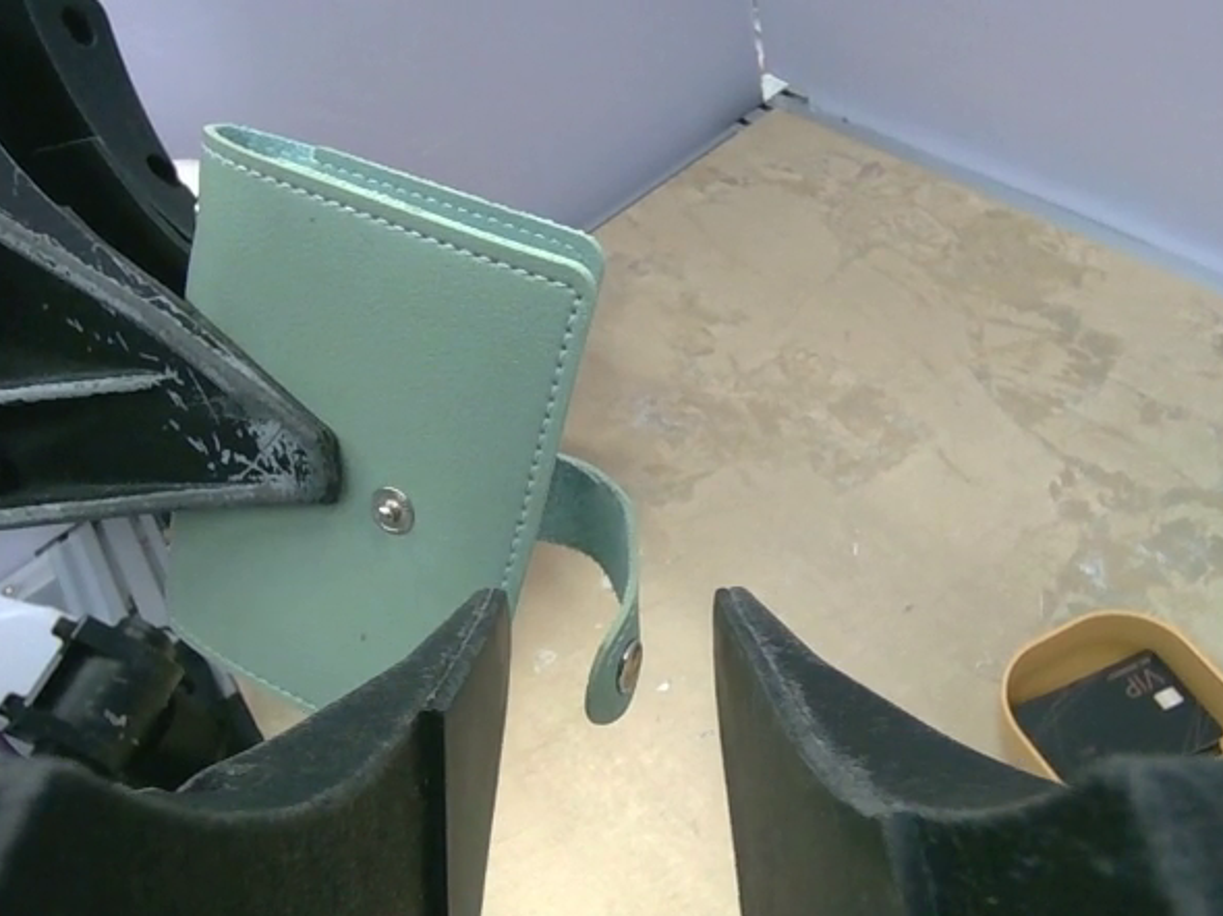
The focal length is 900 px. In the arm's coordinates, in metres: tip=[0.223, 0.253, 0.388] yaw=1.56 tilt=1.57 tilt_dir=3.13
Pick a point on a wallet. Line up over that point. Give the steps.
Wallet: pixel (405, 295)
Going straight down, the gripper lands: below the picture
Gap right in the picture ≈ -0.023 m
Gap up in the picture ≈ 0.037 m
Picture right, in the arm's axes = (cos(yaw), sin(yaw)) = (cos(1.56), sin(1.56)) = (0.011, 1.000)
Picture up, in the arm's axes = (-sin(yaw), cos(yaw)) = (-1.000, 0.011)
Move = gap right × picture right + gap up × picture up = -0.023 × (0.011, 1.000) + 0.037 × (-1.000, 0.011) = (-0.037, -0.023) m
Target = tip + move = (0.223, 0.253) + (-0.037, -0.023) = (0.186, 0.230) m
Distance to move = √((-0.037)² + (-0.023)²) = 0.044 m
Already lined up (within 0.02 m)? 0.044 ≥ 0.02, so no
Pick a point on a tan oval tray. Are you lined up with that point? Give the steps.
Tan oval tray: pixel (1099, 637)
Going straight down, the gripper lands: below the picture
Gap right in the picture ≈ 0.175 m
Gap up in the picture ≈ 0.164 m
Picture right, in the arm's axes = (cos(yaw), sin(yaw)) = (cos(1.56), sin(1.56)) = (0.011, 1.000)
Picture up, in the arm's axes = (-sin(yaw), cos(yaw)) = (-1.000, 0.011)
Move = gap right × picture right + gap up × picture up = 0.175 × (0.011, 1.000) + 0.164 × (-1.000, 0.011) = (-0.162, 0.177) m
Target = tip + move = (0.223, 0.253) + (-0.162, 0.177) = (0.061, 0.430) m
Distance to move = √((-0.162)² + 0.177²) = 0.240 m
Lined up (within 0.02 m)? 0.240 ≥ 0.02, so no
